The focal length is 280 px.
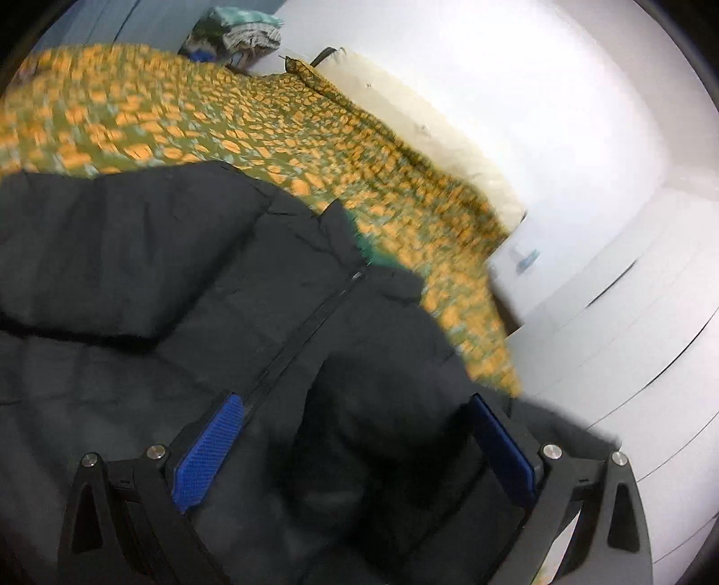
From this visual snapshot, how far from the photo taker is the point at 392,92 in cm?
125.5

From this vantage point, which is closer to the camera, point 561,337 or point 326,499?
point 326,499

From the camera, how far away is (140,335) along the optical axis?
13.1 cm

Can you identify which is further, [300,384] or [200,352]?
[300,384]

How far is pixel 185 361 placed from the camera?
0.155 m

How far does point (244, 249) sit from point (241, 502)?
0.233 meters

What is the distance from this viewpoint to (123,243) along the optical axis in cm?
13.5

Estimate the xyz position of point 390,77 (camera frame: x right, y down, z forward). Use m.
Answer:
(0.212, -1.439, 1.237)

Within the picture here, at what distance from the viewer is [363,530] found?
12.6cm

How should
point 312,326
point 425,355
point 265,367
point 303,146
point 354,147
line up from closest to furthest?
point 265,367 → point 312,326 → point 425,355 → point 303,146 → point 354,147

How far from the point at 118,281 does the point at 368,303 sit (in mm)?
294

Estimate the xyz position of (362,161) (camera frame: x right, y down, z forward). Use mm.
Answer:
(32, -673, 1108)

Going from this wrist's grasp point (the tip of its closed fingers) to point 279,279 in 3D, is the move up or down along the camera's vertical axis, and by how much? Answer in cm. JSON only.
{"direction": "up", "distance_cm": 7.0}

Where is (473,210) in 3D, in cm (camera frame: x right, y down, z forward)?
(65.8, -56.5, 137.3)

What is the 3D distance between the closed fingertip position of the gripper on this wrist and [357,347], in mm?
173

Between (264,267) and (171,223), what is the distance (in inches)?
4.55

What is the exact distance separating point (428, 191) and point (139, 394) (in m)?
1.452

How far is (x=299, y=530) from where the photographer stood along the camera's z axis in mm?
126

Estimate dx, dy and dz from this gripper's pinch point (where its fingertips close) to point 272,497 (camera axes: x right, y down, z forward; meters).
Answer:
(-0.051, 0.075, 0.005)

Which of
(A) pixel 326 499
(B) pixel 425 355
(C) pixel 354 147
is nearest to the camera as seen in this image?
(A) pixel 326 499

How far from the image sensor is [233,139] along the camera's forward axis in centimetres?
45.7

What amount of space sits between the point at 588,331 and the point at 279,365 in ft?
5.779

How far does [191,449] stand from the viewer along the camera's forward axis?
69mm

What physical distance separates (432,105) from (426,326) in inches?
64.64

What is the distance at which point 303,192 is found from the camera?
0.499m

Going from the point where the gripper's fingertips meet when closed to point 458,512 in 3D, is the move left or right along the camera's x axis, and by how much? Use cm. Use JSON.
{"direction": "right", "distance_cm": 4.8}

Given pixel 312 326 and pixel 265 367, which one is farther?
pixel 312 326
